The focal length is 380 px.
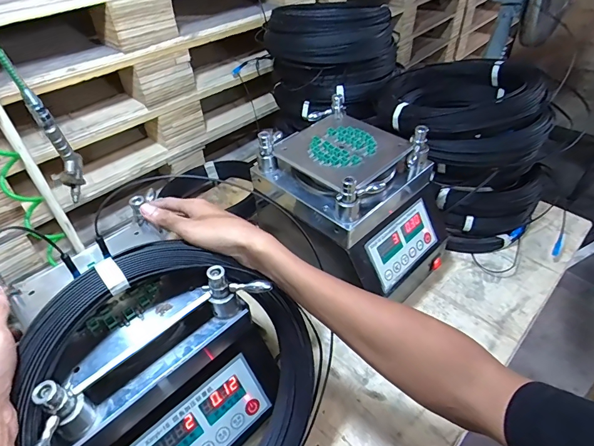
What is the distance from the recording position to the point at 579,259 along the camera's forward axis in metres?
1.799

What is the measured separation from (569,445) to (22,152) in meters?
0.844

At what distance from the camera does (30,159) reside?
69.6cm

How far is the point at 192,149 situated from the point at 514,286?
0.820 meters

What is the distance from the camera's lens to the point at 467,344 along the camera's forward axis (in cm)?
35.9

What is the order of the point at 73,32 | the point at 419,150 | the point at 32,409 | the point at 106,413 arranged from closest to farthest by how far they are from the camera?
1. the point at 32,409
2. the point at 106,413
3. the point at 419,150
4. the point at 73,32

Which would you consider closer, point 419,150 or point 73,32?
point 419,150

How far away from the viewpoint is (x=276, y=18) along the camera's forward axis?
0.905m

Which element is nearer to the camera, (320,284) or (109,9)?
(320,284)

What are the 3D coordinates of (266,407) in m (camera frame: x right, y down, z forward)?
(-0.038, 0.233, 0.481)

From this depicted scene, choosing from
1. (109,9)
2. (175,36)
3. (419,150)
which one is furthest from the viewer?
(175,36)

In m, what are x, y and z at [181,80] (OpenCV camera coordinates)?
(-0.277, -0.341, 0.913)

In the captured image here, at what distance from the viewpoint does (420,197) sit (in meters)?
0.643

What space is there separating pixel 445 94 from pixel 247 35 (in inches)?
21.11

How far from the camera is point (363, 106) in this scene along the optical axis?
0.874m

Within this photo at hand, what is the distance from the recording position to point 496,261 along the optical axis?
30.72 inches

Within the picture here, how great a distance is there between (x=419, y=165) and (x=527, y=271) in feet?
1.179

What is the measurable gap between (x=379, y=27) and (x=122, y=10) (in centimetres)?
54.3

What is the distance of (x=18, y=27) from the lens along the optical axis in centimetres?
91.1

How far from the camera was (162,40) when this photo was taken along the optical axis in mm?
835

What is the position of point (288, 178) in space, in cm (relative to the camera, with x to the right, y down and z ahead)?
(-1.3, -7.2, 62.1)

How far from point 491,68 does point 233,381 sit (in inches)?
31.59

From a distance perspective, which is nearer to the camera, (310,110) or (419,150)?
(419,150)
